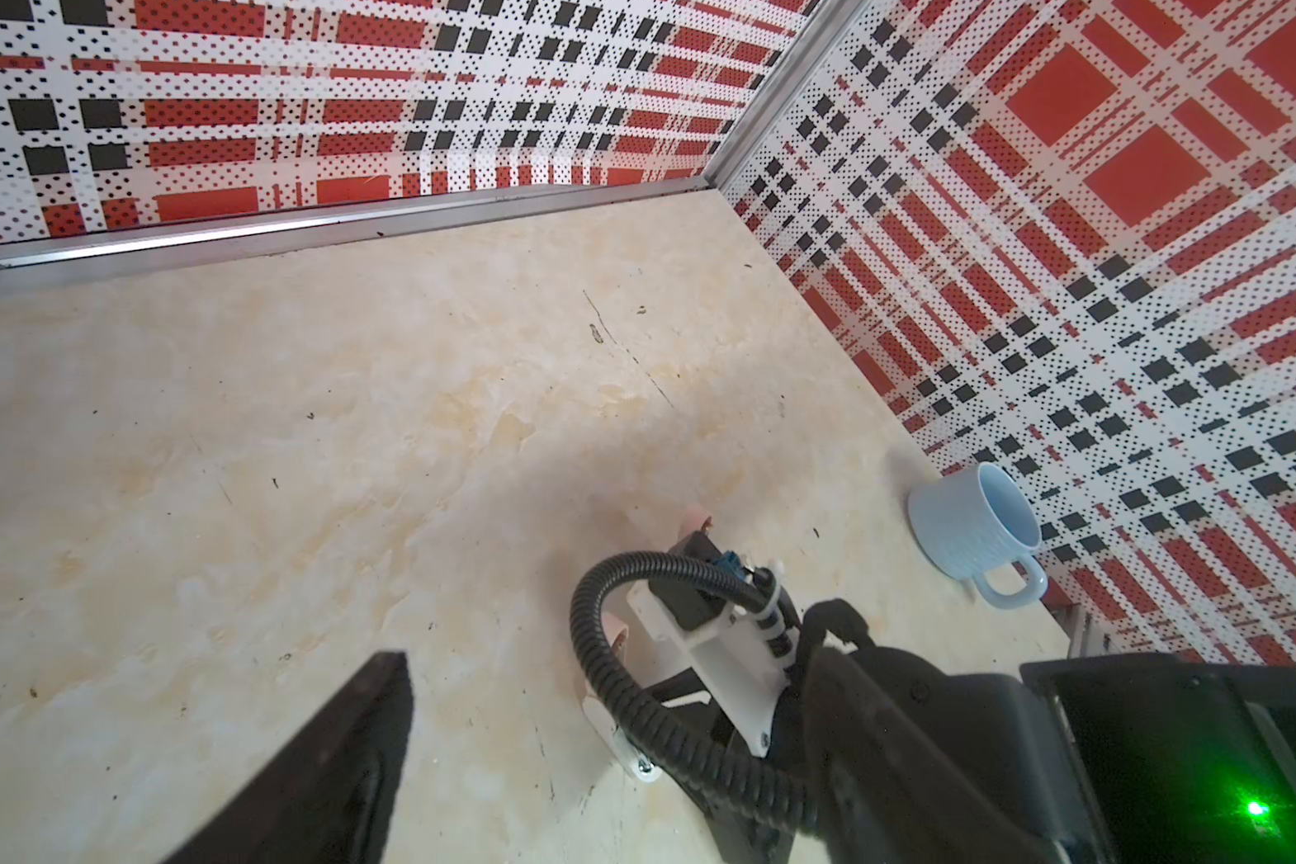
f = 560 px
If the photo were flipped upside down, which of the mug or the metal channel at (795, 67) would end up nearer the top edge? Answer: The mug
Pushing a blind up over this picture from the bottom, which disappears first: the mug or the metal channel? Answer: The mug
